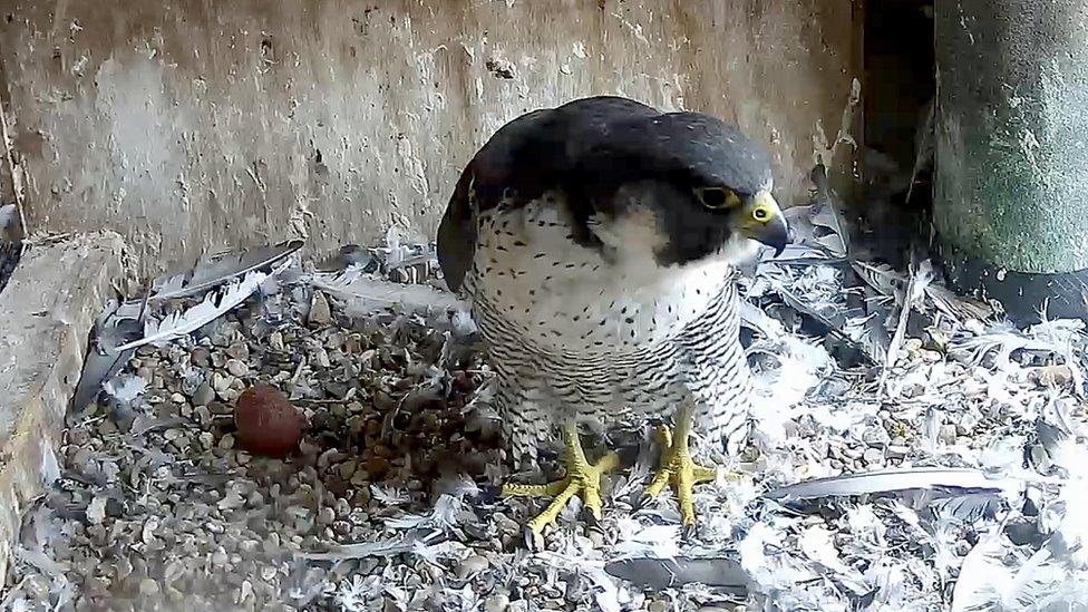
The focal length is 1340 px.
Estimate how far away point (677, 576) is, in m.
1.94
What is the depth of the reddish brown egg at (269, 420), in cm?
224.2
